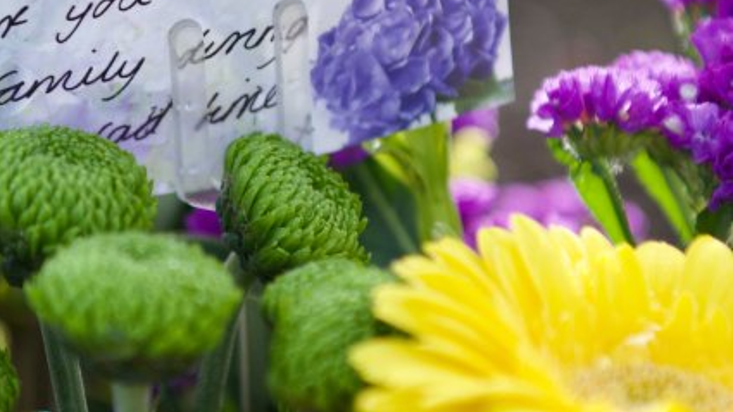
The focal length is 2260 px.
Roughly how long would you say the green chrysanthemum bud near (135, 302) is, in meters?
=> 0.030 meters
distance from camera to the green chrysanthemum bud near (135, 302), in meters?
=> 0.320 meters
